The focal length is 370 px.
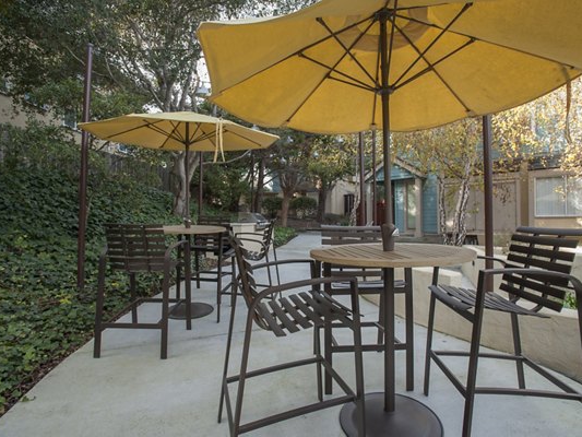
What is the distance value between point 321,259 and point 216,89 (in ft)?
3.34

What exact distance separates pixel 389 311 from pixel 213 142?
12.7ft

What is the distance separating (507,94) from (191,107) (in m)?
8.92

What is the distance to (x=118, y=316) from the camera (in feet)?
11.1

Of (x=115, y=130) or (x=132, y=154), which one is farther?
(x=132, y=154)

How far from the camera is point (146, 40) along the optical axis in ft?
27.9

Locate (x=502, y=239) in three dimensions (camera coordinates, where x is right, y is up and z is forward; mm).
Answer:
(4473, -450, 7699)

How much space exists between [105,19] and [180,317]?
6980 millimetres

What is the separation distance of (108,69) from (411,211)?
1116 cm

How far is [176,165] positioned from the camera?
967 cm

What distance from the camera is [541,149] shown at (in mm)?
8953

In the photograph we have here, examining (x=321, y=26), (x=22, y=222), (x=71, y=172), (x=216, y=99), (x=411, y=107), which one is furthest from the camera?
(x=71, y=172)

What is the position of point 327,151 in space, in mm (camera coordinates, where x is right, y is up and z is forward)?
(1282, 2368, 13042)

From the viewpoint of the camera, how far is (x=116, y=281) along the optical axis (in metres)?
4.70

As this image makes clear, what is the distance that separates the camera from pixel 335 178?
16.0m

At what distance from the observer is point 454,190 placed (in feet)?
31.9

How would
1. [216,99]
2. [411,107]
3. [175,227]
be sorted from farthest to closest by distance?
[175,227]
[411,107]
[216,99]

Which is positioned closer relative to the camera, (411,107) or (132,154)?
(411,107)

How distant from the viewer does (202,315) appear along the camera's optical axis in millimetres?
3761

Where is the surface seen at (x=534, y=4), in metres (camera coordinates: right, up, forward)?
(1.18, 1.04, 1.77)

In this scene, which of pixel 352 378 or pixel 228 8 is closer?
pixel 352 378

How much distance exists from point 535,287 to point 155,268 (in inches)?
104

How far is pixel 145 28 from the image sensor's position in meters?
8.45
